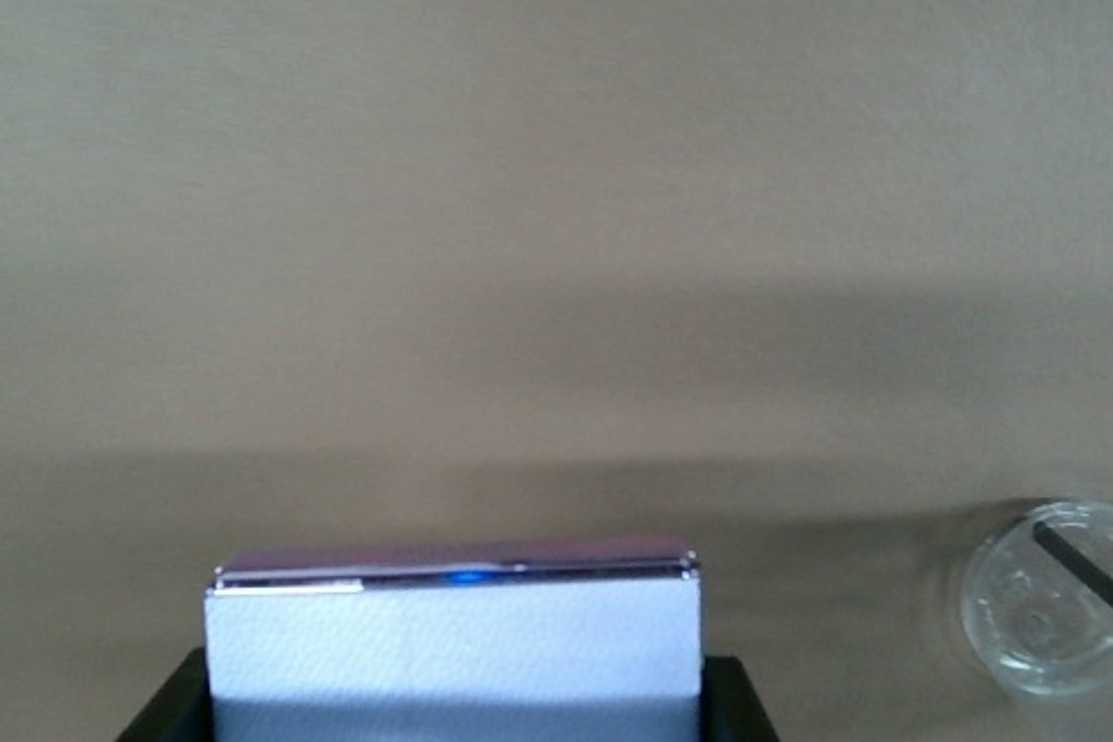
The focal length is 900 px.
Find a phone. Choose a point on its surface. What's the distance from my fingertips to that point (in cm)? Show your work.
Where the fingertips would meet: at (474, 685), depth ≈ 16.4 cm
Phone: at (459, 727), depth ≈ 13.6 cm
Forward = object depth - fingertip depth = 13.6 - 16.4 = -2.8 cm
Right of the fingertips ≈ -0.1 cm
Down from the fingertips ≈ -0.4 cm
Straight-line distance = √(forward² + right² + down²) = √((-2.8)² + (-0.1)² + (-0.4)²) = 2.8 cm
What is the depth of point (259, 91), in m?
0.233
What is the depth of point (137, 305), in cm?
24.2
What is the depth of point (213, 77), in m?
0.232
